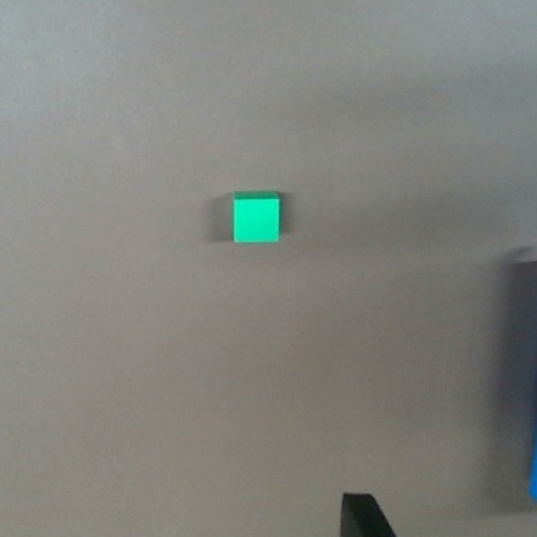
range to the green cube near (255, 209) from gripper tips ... 37 cm.
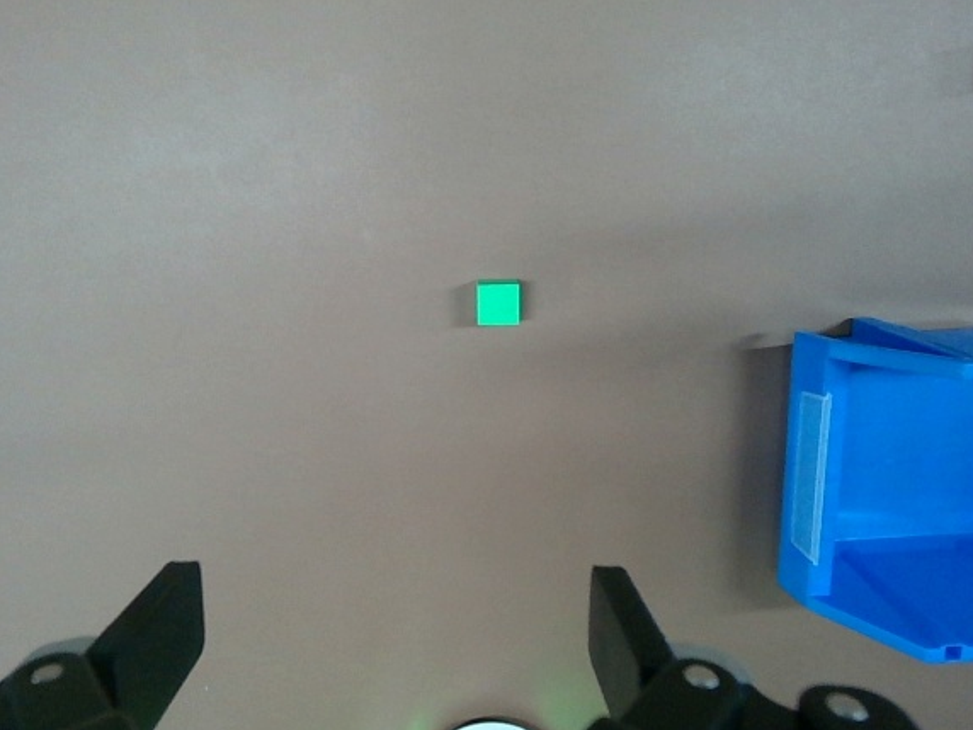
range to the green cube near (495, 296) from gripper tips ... 42 cm.
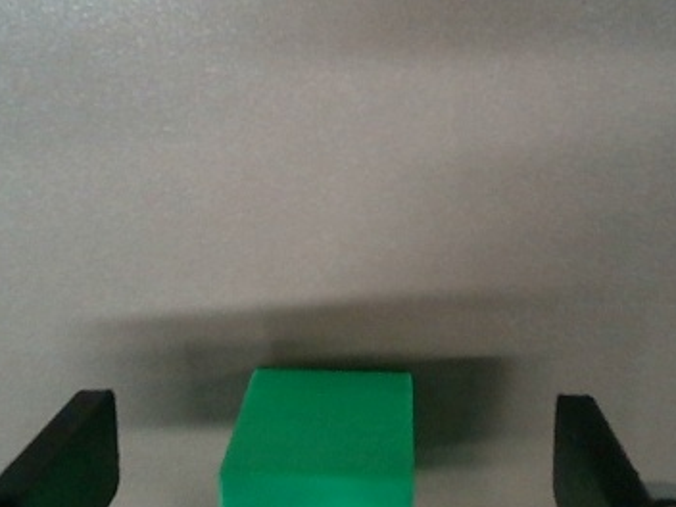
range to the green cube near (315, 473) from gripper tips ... 4 cm.
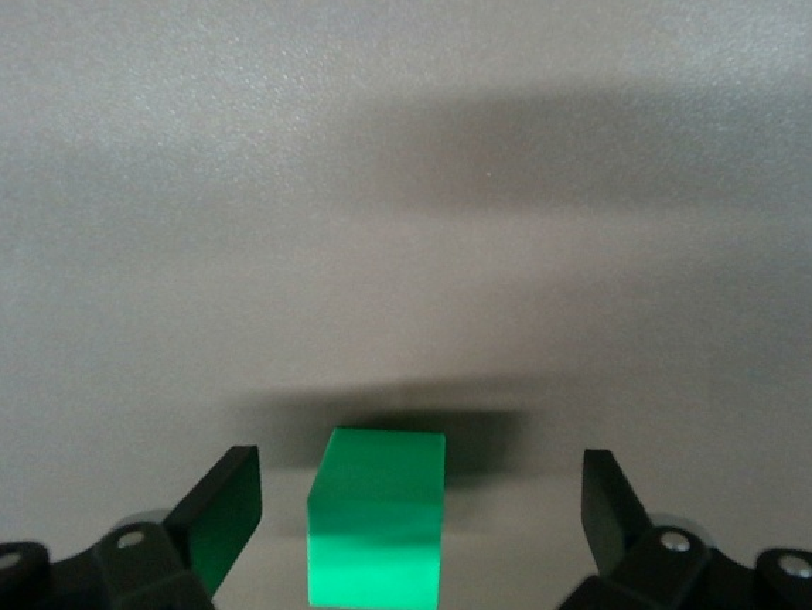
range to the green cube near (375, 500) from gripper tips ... 3 cm.
